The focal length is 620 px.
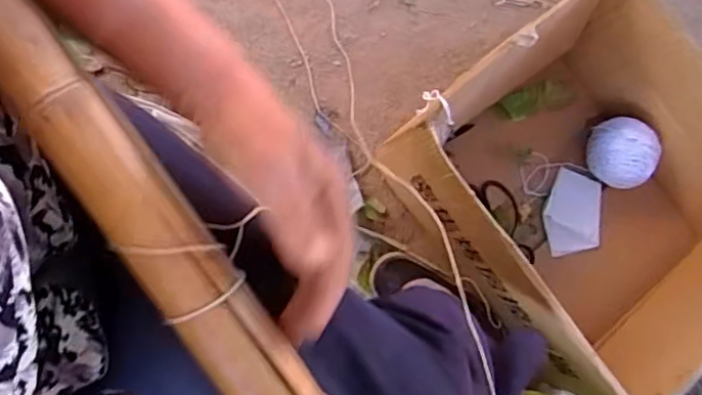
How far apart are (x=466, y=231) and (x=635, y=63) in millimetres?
349

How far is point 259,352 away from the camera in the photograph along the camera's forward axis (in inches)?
12.38

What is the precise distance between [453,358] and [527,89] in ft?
2.016

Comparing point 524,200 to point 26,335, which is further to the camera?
point 524,200

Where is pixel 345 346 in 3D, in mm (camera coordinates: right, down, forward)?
(-3, 89, 371)

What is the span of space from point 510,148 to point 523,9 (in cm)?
22.6

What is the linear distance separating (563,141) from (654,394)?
1.277 ft

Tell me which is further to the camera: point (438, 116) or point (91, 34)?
point (438, 116)

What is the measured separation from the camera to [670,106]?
33.78 inches

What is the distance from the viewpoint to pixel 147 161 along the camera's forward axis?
0.312 m

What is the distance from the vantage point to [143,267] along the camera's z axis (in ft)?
0.997

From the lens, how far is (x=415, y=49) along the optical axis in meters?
0.916

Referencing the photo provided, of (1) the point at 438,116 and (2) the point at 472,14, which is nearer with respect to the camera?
(1) the point at 438,116

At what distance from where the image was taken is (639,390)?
0.761 m

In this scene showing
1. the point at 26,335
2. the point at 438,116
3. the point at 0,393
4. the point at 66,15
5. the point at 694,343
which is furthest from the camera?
the point at 694,343

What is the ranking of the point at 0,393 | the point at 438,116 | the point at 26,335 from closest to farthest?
the point at 0,393 < the point at 26,335 < the point at 438,116

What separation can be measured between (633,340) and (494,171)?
300 mm

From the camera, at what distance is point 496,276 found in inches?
30.65

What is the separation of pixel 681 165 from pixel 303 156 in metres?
0.792

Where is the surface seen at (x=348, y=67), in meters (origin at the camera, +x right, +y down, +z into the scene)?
(-0.004, -0.187, 0.888)

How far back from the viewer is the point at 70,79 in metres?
0.298

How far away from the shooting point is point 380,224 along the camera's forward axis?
0.886 m

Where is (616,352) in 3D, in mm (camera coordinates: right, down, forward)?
(357, 209, 835)
